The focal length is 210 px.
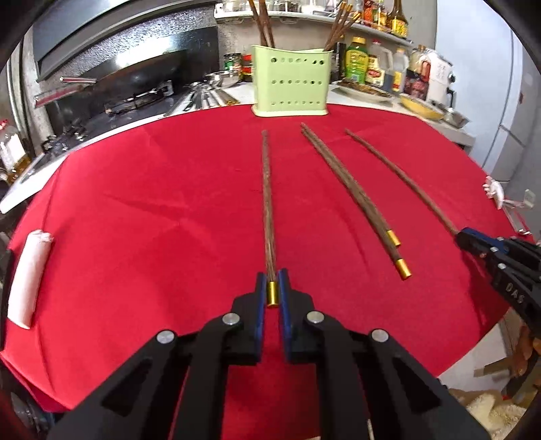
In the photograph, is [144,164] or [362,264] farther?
[144,164]

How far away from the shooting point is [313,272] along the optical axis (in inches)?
5.45

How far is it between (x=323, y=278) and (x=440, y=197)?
206 millimetres

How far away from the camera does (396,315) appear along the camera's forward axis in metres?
0.113

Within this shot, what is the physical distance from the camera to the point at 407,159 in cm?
25.3

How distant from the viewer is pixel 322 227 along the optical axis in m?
0.165

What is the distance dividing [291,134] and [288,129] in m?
0.021

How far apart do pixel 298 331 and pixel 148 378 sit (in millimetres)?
57

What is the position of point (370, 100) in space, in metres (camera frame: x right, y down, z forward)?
(0.300, -0.381, 0.482)

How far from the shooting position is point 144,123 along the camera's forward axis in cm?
36.7

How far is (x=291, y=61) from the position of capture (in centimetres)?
26.6

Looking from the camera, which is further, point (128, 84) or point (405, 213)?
point (128, 84)

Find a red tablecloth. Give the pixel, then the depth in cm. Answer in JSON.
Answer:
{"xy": [135, 203], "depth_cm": 18.8}

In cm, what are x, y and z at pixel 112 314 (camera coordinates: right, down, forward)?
(-11.6, 6.4, 11.1)

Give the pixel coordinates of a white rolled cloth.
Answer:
(29, 278)

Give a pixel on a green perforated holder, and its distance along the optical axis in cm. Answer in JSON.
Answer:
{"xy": [291, 85], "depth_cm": 29.9}

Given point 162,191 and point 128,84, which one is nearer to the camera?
point 162,191

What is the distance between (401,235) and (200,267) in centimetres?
17.0

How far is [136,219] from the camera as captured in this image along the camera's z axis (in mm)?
172

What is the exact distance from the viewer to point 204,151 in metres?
0.252
